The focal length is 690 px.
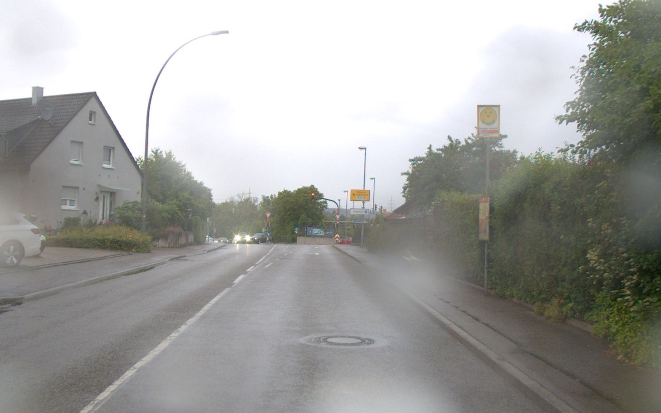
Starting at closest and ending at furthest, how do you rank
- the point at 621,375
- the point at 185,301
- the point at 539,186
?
the point at 621,375, the point at 539,186, the point at 185,301

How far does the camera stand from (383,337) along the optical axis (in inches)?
366

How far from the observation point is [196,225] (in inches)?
1992

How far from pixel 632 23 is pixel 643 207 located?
2.04 meters

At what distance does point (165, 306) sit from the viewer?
39.8ft

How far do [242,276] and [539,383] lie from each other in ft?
45.9

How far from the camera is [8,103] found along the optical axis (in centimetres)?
4575

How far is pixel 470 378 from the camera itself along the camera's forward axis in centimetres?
691

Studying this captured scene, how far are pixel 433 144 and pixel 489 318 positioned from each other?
15.6 metres

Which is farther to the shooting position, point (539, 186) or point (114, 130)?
point (114, 130)

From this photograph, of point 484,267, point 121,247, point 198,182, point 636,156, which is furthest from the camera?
point 198,182

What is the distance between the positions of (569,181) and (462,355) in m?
3.17

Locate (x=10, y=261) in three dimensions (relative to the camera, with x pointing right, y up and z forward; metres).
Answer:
(-8.33, -1.36, 17.79)

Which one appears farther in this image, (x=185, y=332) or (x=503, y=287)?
(x=503, y=287)

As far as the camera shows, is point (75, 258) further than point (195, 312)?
Yes

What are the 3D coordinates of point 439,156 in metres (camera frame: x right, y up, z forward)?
(4.13, 1.80, 26.11)

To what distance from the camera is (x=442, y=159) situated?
26106 mm

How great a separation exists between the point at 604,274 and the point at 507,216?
3.88 meters

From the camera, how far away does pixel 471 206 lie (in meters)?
15.6

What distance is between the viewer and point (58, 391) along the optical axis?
6118 mm

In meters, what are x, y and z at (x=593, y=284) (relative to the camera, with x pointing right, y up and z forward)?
(3.50, -1.00, 9.17)

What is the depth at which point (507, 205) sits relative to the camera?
12184 mm

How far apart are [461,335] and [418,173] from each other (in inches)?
689
